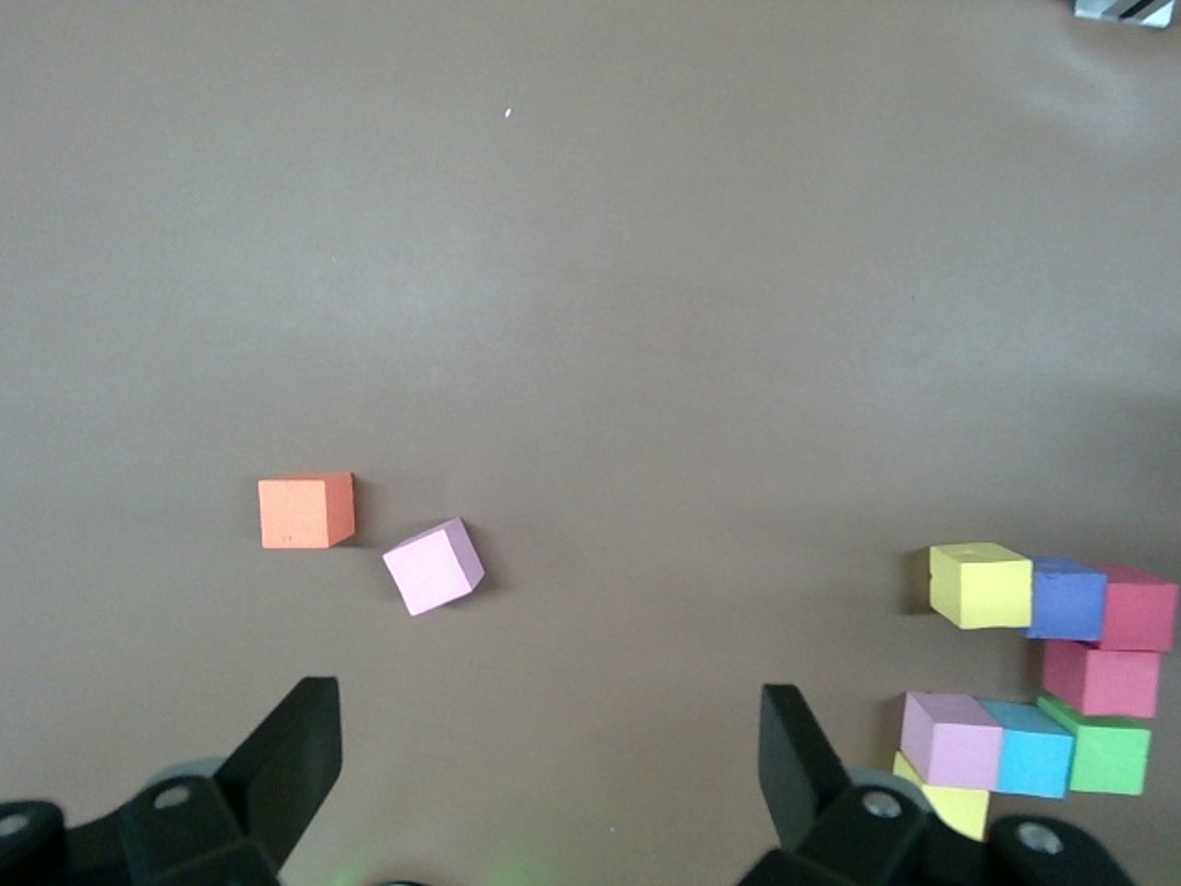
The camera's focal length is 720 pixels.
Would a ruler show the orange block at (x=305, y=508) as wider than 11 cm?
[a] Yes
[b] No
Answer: b
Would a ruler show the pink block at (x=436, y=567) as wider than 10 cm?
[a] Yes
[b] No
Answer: b
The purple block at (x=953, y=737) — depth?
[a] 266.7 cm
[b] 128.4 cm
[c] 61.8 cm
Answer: c
